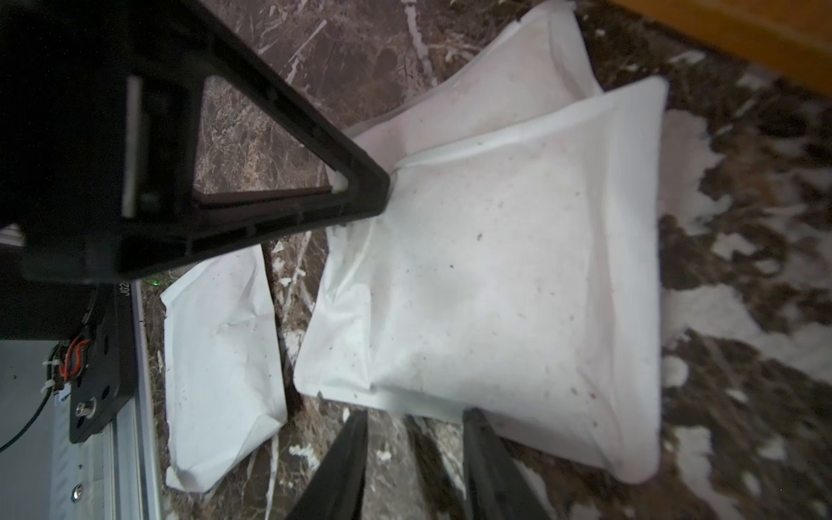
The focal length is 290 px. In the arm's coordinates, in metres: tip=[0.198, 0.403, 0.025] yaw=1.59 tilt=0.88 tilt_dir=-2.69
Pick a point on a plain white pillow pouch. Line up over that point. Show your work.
Plain white pillow pouch: pixel (489, 293)
Where the gripper would land: (428, 421)
Offset right in the picture: about 0.027 m
Offset up in the picture: about 0.039 m
Picture right, in the arm's axes = (cos(yaw), sin(yaw)) = (cos(1.59), sin(1.59)) = (-0.019, 1.000)
Picture up, in the arm's axes = (-sin(yaw), cos(yaw)) = (-1.000, -0.019)
Move = offset right * picture right + offset up * picture up = 0.027 * (-0.019, 1.000) + 0.039 * (-1.000, -0.019) = (-0.040, 0.026) m
Target = tip + move = (0.198, 0.403) + (-0.040, 0.026) = (0.158, 0.429) m
Distance to move = sqrt((-0.040)^2 + 0.026^2) = 0.048 m
Already lined up (within 0.02 m)? 0.048 >= 0.02, so no
